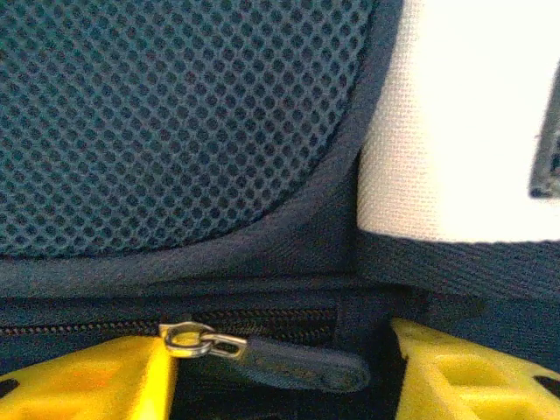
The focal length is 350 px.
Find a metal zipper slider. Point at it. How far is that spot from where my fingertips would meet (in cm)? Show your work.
Where the fingertips would meet: pixel (280, 338), depth ≈ 9.4 cm
Metal zipper slider: pixel (271, 362), depth ≈ 7.5 cm
Ahead = object depth - fingertip depth = 7.5 - 9.4 = -1.9 cm
Right of the fingertips ≈ -0.2 cm
Down from the fingertips ≈ -0.2 cm
Distance = √(ahead² + right² + down²) = √((-1.9)² + (-0.2)² + (-0.2)²) = 1.9 cm
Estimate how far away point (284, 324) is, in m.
0.078
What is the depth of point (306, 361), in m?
0.074
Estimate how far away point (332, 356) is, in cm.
7.4
